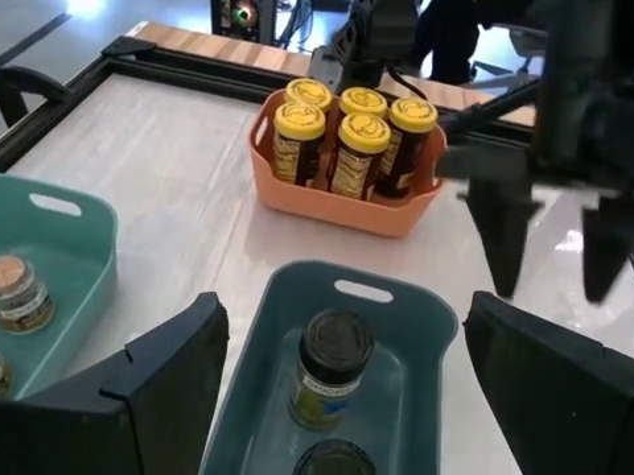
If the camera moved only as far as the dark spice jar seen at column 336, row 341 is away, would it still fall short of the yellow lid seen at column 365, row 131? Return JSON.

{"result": "yes"}

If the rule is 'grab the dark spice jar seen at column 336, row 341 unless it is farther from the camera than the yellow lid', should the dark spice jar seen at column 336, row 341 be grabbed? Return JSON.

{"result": "yes"}

